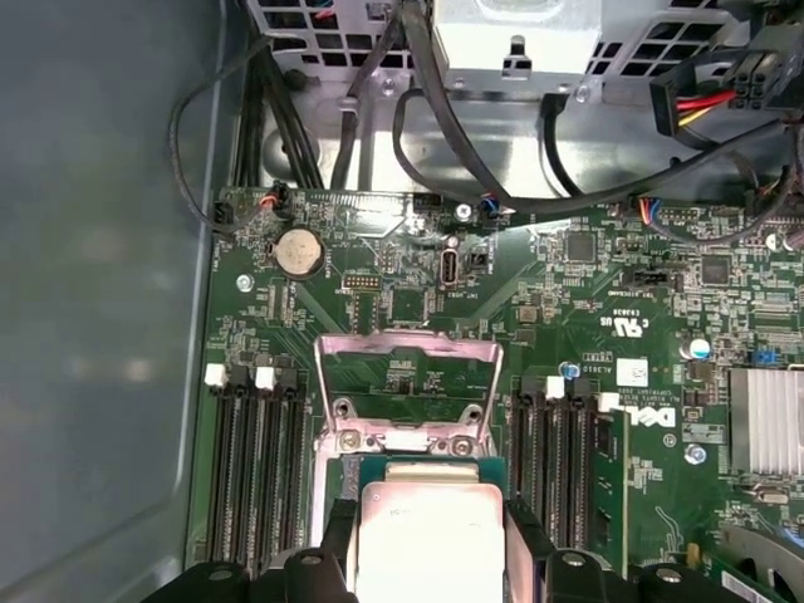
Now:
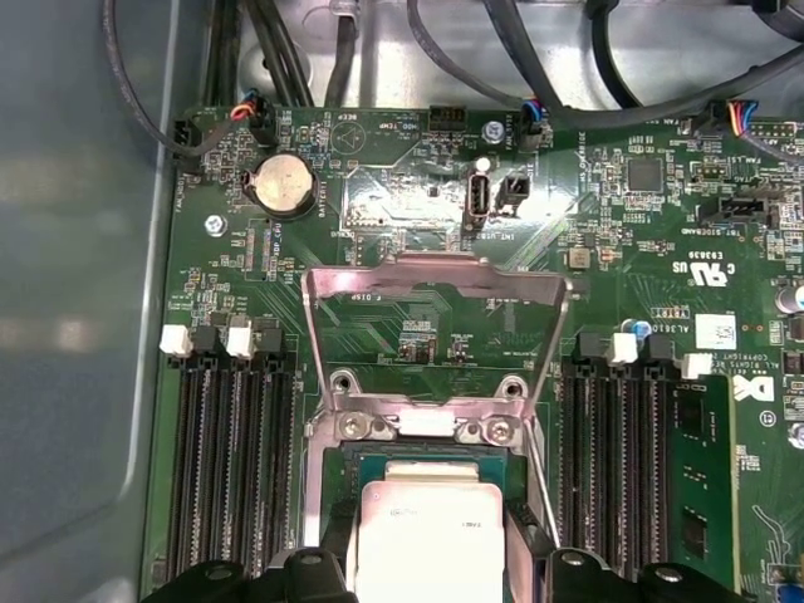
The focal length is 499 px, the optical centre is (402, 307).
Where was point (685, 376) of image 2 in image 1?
[600, 409]
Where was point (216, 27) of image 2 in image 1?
[245, 116]
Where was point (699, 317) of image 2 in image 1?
[619, 360]
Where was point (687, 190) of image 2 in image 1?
[613, 260]
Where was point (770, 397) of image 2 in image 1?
[672, 424]
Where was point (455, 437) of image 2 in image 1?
[428, 452]
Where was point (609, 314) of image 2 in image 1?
[550, 357]
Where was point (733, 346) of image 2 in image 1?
[645, 383]
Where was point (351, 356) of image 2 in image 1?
[349, 387]
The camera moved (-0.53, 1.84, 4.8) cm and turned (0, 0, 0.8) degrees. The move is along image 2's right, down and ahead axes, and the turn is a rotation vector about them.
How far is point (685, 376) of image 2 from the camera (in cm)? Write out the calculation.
Match in image 1: (600, 409)
Lens distortion: small
Without the rotation = (600, 409) rotated by (0, 0, -0.8) degrees = (601, 406)
Disparity in x = 601 - 685 = -84 px
Pixels from centre = 601 - 402 = 199 px
Depth = (focal length * move right - pixels from centre * move ahead) / disparity = (499 * (-0.53) - 199 * 4.8) / (-84) = (-264.47 - 955.2) / (-84) = -1219.67 / (-84) = 14.5 cm
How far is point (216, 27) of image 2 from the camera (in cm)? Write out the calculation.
Match in image 1: (245, 116)
Lens distortion: small
Without the rotation = (245, 116) rotated by (0, 0, -0.8) degrees = (242, 118)
Disparity in y = 118 - 27 = 91 px
Pixels from centre = 118 - 307 = -189 px
Depth = (focal length * move down - pixels from centre * move ahead) / disparity = (499 * 1.84 - (-189) * 4.8) / 91 = (918.16 - (-907.2)) / 91 = 1825.36 / 91 = 20.1 cm
